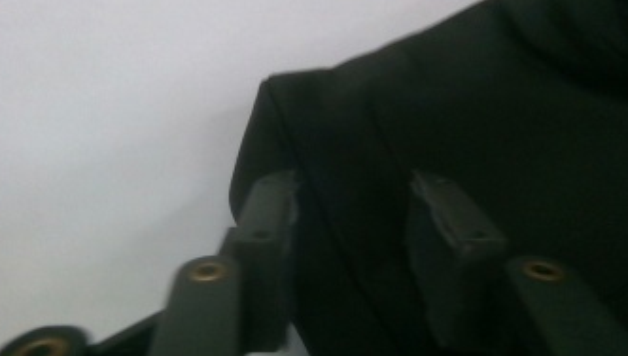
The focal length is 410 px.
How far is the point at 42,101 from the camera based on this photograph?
0.158 metres

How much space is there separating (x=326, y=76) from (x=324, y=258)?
8.4 centimetres

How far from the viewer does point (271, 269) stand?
0.071 meters

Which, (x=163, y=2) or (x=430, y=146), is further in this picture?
(x=163, y=2)

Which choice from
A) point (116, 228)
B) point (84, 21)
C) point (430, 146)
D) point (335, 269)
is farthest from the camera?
point (84, 21)

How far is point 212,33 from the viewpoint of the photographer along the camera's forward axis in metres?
0.188

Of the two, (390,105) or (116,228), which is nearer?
(116,228)

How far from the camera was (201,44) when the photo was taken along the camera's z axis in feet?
0.602

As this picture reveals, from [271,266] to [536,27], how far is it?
7.40 inches

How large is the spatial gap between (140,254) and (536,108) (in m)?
0.165

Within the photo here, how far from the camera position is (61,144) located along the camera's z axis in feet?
0.485

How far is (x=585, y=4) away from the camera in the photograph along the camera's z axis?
19.5cm

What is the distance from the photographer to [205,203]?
0.461ft

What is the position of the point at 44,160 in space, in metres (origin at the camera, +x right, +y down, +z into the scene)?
(-0.095, -0.006, 0.144)

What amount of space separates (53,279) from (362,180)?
0.099 metres

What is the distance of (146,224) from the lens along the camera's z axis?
134mm

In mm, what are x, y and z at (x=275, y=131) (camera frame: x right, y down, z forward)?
(-13, -16, 141)

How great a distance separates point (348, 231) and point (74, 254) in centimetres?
8.5

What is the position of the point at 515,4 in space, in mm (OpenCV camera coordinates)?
(99, -85, 202)

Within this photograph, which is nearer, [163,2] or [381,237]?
[381,237]

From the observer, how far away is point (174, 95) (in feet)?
0.543

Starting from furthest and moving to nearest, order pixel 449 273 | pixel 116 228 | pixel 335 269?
pixel 116 228
pixel 335 269
pixel 449 273

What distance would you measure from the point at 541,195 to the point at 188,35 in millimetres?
161
